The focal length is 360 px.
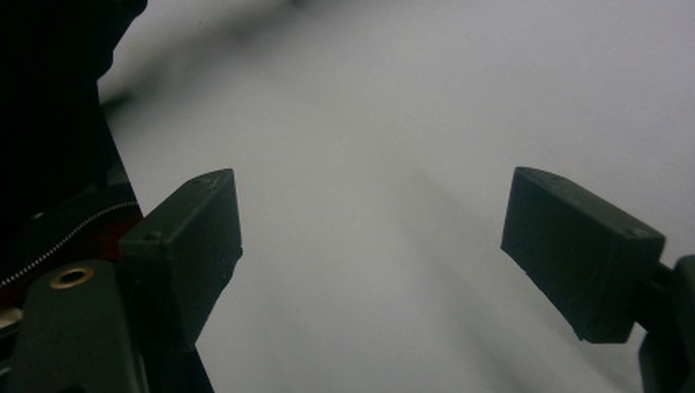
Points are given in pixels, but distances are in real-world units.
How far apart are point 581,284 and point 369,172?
137 millimetres

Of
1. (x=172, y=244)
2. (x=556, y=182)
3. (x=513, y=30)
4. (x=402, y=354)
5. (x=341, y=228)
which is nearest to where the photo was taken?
(x=172, y=244)

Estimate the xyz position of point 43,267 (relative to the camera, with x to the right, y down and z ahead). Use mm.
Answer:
(-220, 52, 256)

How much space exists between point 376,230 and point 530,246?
9.7cm

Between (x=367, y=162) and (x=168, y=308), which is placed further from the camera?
(x=367, y=162)

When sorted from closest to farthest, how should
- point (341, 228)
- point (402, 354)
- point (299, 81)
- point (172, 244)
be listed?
point (172, 244) → point (402, 354) → point (341, 228) → point (299, 81)

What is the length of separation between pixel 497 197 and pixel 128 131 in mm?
305

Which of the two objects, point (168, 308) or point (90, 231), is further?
point (90, 231)

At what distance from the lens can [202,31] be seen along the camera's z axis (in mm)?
354

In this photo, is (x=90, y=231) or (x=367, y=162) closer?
(x=367, y=162)

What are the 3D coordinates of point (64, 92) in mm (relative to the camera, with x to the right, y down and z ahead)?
(-229, -84, 287)

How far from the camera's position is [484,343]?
144 millimetres

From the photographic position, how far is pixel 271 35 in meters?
0.309

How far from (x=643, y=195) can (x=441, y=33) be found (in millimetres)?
154

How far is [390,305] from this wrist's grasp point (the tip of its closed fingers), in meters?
0.069

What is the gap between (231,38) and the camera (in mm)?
329

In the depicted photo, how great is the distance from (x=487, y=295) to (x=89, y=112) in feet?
1.163

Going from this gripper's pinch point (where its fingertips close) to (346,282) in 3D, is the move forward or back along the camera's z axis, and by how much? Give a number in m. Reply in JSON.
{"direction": "forward", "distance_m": 0.065}

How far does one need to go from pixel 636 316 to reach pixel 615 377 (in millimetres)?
79

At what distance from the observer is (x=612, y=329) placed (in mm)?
73

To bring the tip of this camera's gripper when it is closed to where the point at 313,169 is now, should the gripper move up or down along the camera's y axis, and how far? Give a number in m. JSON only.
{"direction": "up", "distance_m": 0.023}

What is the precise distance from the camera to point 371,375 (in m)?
0.153

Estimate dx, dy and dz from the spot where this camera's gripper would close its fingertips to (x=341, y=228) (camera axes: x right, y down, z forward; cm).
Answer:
(-1.2, 1.1, 8.1)

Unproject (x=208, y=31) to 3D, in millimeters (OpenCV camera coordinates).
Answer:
(-136, -162, 350)

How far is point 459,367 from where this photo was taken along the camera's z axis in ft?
0.469

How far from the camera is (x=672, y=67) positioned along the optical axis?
0.172 metres

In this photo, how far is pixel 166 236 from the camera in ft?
0.220
